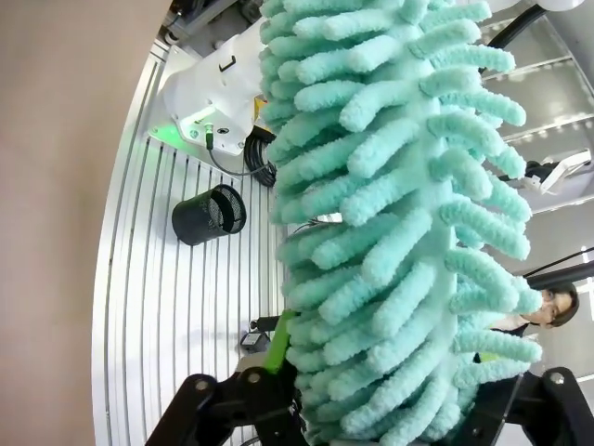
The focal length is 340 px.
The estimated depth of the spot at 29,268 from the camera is 0.226 m.
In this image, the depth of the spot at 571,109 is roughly 1.939 m.
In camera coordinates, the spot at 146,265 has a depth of 0.497 m.
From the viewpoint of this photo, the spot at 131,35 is 0.351 m away.
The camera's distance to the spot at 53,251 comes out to 0.250 m.
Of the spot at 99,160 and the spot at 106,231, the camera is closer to the spot at 99,160.
